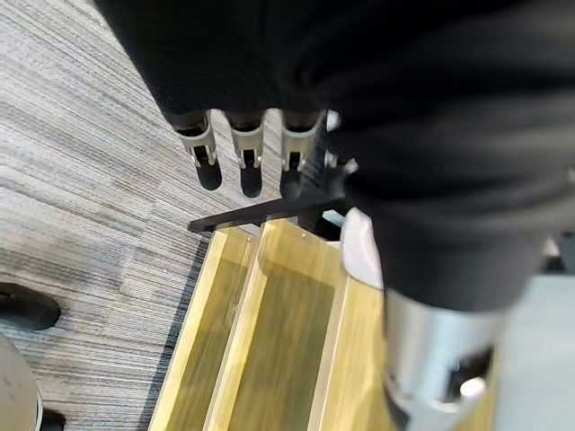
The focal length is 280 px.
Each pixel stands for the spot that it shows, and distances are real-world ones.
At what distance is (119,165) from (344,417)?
58.3 centimetres

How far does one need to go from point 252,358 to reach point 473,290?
1.365 ft

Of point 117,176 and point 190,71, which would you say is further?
point 117,176

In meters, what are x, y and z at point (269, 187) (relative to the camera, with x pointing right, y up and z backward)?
(-0.071, 0.126, -0.782)

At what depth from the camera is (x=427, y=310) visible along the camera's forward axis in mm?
77

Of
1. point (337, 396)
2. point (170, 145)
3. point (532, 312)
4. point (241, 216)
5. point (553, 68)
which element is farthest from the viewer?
point (170, 145)

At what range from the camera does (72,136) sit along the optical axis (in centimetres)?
51.7

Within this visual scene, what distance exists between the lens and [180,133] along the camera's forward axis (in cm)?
12.7

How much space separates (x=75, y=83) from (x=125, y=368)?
0.56 metres

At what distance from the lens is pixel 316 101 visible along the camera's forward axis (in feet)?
0.23

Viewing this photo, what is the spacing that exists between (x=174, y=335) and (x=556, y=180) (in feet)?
2.26

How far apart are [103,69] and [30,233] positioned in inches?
13.40

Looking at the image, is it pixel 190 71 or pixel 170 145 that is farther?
pixel 170 145

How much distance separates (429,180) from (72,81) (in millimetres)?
695

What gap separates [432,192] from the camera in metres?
0.06

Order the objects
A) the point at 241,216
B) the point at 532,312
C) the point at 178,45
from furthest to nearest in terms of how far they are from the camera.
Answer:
the point at 241,216, the point at 532,312, the point at 178,45

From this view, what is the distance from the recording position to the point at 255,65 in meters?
0.06

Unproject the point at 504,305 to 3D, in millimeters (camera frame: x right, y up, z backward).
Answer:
(52, -18, -69)

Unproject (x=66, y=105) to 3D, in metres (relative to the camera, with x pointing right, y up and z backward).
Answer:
(-0.422, 0.234, -0.512)

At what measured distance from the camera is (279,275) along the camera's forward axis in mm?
463

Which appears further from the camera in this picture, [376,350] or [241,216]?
[241,216]

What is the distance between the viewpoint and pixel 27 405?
245mm

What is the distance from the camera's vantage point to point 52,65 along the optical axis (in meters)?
0.50
